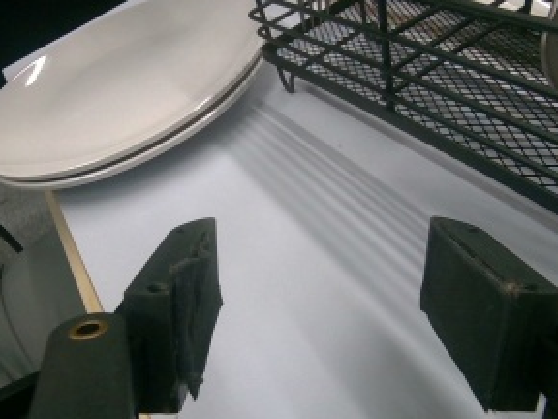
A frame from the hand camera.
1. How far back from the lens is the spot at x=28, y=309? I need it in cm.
27.9
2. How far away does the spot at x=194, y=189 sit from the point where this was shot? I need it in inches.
8.3
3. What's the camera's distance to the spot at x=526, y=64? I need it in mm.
196
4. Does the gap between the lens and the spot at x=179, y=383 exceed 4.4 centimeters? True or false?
true
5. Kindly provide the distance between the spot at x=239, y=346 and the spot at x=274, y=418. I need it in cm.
2.8
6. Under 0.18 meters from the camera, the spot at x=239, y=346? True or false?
true
